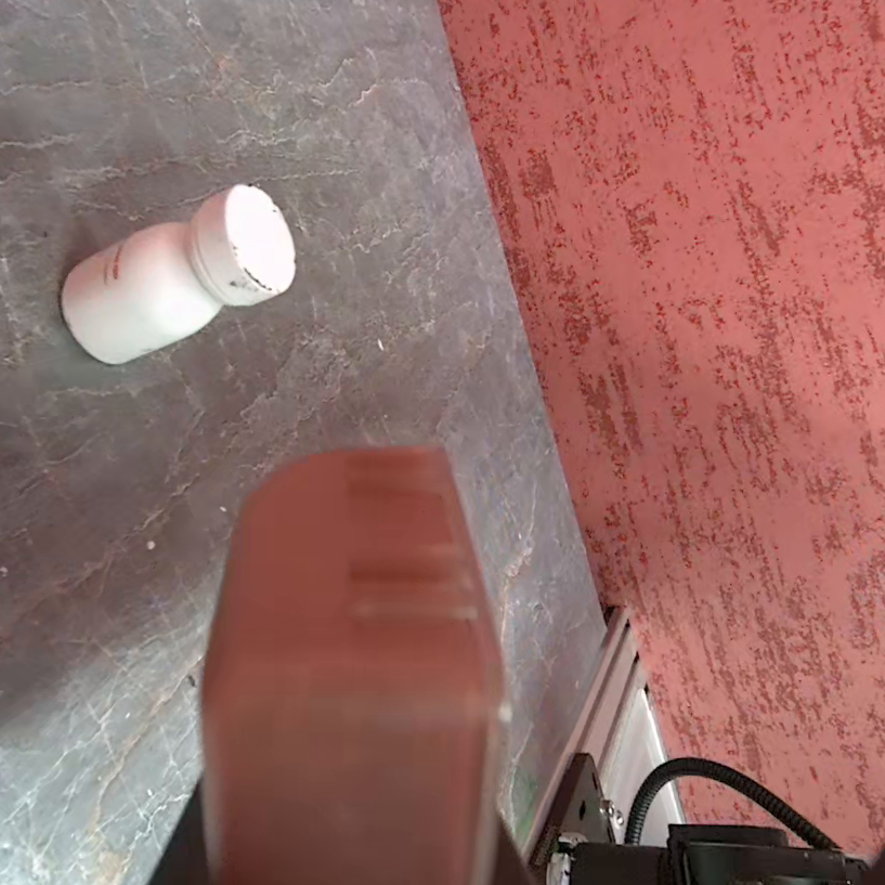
The white bottle length? -> 7.7 cm
